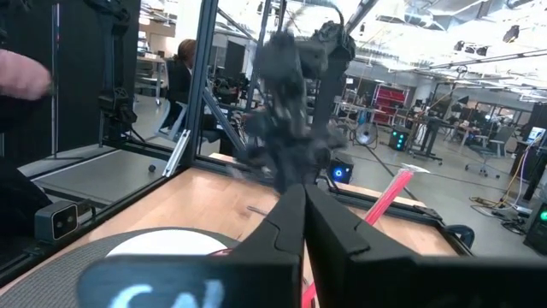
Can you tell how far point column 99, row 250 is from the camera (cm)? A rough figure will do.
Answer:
43 cm
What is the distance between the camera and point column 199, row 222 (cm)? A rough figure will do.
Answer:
58 cm
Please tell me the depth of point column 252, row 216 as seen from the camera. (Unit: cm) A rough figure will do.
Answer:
65 cm
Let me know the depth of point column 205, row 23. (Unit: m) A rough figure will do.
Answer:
0.77 m
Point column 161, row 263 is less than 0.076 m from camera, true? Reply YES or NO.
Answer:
YES
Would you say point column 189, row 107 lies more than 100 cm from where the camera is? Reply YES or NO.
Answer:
NO
